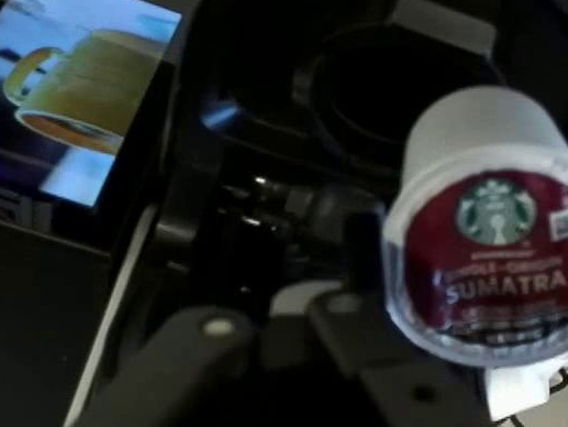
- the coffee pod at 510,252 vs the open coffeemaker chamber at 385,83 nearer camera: The coffee pod
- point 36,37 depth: 28.3 cm
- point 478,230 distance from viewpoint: 14.2 cm
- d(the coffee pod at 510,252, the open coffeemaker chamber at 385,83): 8.9 cm
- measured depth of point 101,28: 29.3 cm
